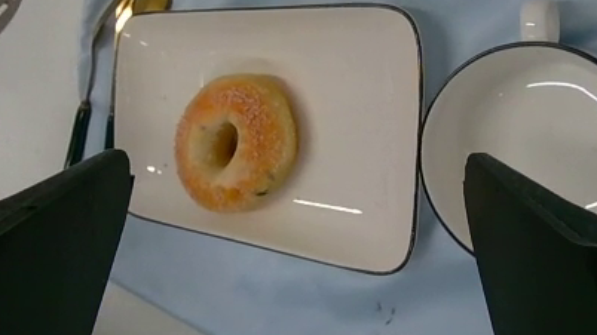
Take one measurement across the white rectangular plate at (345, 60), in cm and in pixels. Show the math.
Actual size ≈ 15.2 cm
Edge pixels: (268, 9), (268, 248)
Size in the image = 248 − 9 = 239 px
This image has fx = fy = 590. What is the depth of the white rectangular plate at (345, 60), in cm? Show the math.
Depth = focal length × actual size / size in the image = 590 × 15.2 / 239 = 37.5 cm
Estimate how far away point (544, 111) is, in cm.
28.4
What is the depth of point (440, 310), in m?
0.336
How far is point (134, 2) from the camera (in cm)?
47.1
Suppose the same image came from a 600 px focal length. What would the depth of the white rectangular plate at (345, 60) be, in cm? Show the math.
Depth = focal length × actual size / size in the image = 600 × 15.2 / 239 = 38.2 cm
